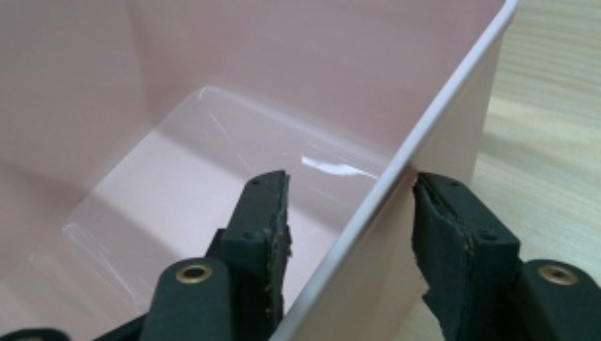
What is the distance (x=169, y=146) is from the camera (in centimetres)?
28.4

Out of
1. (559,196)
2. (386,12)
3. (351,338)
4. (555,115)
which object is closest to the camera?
(351,338)

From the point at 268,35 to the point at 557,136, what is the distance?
168 millimetres

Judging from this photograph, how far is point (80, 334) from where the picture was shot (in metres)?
0.22

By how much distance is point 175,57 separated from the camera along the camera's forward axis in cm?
28.4

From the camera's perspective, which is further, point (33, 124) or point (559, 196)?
point (33, 124)

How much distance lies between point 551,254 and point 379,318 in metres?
0.10

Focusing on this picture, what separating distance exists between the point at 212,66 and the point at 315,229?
14.0cm

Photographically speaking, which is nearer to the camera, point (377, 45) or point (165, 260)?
point (377, 45)

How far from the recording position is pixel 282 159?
0.26 m

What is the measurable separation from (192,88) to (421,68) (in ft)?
0.58

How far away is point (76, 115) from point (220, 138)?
8.4cm

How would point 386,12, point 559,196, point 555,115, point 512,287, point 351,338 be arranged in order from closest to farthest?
point 512,287
point 351,338
point 386,12
point 559,196
point 555,115

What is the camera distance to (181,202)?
10.08 inches

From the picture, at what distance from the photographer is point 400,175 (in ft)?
0.28

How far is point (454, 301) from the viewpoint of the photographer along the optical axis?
75 mm

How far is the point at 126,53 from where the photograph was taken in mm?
261

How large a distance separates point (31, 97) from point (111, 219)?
8.1 cm

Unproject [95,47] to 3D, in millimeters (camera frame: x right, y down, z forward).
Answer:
(-117, -70, 246)

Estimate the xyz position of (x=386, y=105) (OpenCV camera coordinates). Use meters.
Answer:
(0.045, -0.034, 0.219)

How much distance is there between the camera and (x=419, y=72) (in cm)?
19.1

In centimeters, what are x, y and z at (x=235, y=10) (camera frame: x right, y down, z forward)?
(-3.7, -9.1, 24.2)

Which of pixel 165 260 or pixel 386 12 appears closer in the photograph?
pixel 386 12
